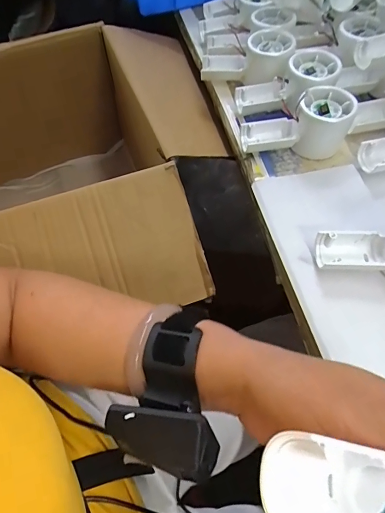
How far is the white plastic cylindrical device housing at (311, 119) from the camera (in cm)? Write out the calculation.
Endpoints: (241, 125), (352, 124)
Actual span ≈ 12.3 cm
Span in the image = √((352 − 241)² + (125 − 124)²) = 111 px
Focal length ≈ 360 px
Distance from the camera = focal length × actual span ÷ span in the image = 360 × 12.3 ÷ 111 = 39.9 cm
